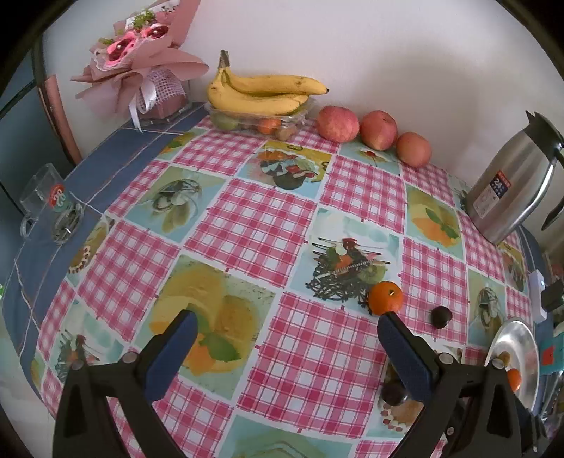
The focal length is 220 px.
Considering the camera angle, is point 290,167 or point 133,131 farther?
point 133,131

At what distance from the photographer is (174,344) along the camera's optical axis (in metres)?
0.08

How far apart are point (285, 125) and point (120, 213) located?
29.5cm

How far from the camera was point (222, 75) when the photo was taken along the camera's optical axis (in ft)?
0.98

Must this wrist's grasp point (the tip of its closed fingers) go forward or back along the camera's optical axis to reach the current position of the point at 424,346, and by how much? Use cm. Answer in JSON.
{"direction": "back", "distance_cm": 6.0}

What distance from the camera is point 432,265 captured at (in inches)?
9.52

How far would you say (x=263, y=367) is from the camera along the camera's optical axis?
17.3 cm

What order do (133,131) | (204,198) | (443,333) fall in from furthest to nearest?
(133,131), (204,198), (443,333)

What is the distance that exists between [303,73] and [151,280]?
446 millimetres

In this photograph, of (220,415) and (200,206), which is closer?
(220,415)

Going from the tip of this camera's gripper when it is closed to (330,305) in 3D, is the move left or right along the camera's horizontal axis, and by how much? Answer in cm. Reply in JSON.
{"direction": "right", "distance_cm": 4.5}

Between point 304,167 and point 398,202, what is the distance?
0.15 metres

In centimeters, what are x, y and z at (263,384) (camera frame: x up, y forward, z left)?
(-12.1, 16.5, 2.0)

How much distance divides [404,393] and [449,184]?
41.3 cm

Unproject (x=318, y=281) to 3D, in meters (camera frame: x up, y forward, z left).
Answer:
(-0.035, 0.222, -0.034)

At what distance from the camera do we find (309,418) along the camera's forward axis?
5.90 inches

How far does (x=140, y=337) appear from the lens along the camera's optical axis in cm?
17.1

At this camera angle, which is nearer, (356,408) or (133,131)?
(356,408)

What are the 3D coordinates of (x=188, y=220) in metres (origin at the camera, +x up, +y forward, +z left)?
(0.034, 0.248, 0.121)

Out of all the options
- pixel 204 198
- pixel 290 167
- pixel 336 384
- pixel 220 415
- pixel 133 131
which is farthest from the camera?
pixel 133 131

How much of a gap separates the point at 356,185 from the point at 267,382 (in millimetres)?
278

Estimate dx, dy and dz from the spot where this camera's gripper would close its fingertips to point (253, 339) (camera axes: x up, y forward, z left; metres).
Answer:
(-0.050, 0.056, 0.030)

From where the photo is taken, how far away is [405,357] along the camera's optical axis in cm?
7.4

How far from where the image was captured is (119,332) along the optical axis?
169 mm

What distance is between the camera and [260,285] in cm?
21.4

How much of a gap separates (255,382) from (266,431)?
0.167 ft

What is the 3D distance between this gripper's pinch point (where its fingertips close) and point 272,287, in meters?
0.09
